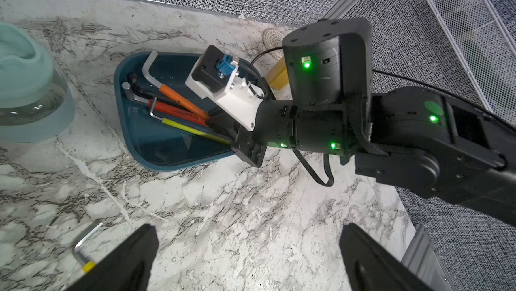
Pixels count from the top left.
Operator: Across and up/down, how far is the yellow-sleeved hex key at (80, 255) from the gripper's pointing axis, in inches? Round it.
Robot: 7 inches left and 5 inches down
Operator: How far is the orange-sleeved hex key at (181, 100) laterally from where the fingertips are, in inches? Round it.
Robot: 3 inches left
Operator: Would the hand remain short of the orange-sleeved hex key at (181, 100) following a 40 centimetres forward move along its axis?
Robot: no
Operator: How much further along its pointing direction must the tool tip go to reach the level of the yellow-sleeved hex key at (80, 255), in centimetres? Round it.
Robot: 7 centimetres
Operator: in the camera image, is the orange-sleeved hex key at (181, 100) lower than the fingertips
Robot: no
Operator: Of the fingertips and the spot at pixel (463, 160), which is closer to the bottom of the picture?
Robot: the fingertips
